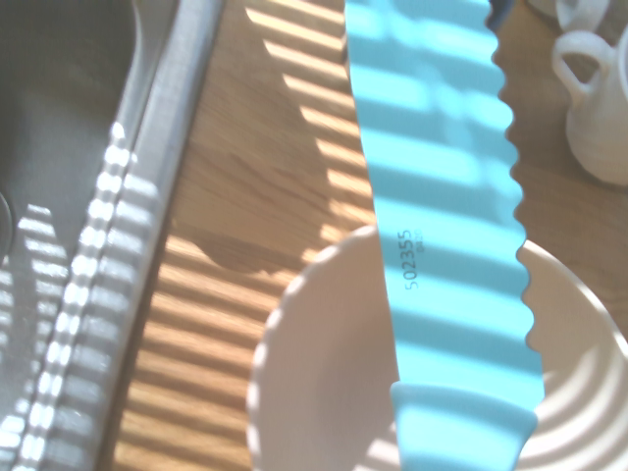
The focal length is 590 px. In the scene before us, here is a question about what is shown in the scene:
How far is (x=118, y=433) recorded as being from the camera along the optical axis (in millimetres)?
368

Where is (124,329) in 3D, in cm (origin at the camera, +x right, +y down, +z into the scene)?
(-11.9, 5.8, 37.5)

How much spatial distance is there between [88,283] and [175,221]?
0.216ft

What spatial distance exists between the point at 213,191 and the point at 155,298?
8.0cm

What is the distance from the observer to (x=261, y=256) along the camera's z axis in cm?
39.5

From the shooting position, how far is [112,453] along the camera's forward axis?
364 millimetres

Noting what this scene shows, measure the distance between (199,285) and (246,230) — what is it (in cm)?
4.8

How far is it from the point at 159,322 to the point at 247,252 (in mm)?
72

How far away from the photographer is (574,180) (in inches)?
16.97

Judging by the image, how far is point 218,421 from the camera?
1.226 feet

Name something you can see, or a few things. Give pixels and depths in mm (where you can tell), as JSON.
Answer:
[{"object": "sink", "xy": [147, 196], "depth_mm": 390}, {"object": "bowl", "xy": [314, 392]}, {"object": "serrated knife", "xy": [442, 196]}]

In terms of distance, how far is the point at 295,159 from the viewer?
0.408 m

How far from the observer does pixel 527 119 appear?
0.437 meters

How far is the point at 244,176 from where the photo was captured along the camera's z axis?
40.3 centimetres

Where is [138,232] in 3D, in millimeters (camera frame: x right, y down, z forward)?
(-113, -3, 384)
